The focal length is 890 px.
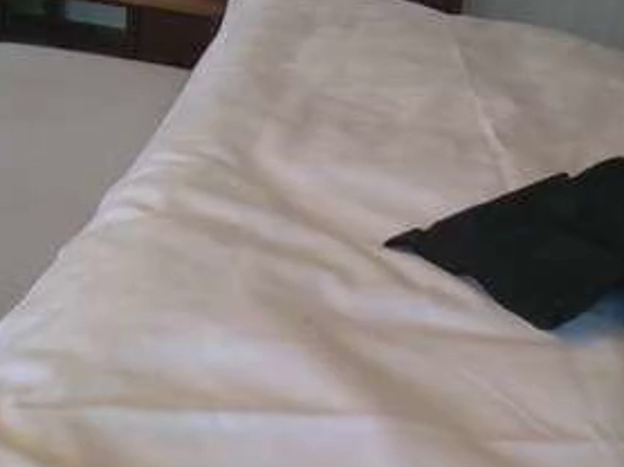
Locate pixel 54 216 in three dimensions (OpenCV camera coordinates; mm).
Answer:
(-281, -16, 1023)

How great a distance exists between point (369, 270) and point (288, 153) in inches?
8.76

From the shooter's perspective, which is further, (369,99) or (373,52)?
(373,52)

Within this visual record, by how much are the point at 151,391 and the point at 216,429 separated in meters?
0.04

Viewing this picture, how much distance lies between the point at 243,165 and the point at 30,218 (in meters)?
0.40

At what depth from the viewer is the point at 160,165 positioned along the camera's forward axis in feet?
2.25

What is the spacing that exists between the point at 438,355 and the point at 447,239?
0.489 ft

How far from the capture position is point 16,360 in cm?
43.2

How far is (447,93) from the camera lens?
1.00 m

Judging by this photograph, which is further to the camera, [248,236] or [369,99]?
[369,99]

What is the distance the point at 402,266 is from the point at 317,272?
6.2 centimetres

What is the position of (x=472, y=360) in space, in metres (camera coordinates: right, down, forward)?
(0.085, 0.067, 0.457)

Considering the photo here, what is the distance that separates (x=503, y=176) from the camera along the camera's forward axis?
2.399 ft

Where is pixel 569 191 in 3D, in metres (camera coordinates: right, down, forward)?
(0.194, -0.031, 0.658)

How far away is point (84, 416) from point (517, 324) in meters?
0.24

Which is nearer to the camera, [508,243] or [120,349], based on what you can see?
[120,349]

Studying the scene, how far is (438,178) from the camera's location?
0.71 metres

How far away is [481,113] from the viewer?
36.92 inches

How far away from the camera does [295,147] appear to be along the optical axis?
757mm

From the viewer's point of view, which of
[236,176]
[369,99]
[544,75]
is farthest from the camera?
[544,75]

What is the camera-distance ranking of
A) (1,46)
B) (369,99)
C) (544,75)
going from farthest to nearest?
(1,46)
(544,75)
(369,99)

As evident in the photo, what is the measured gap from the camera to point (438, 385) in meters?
0.43

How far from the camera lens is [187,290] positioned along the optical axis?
48.9 centimetres
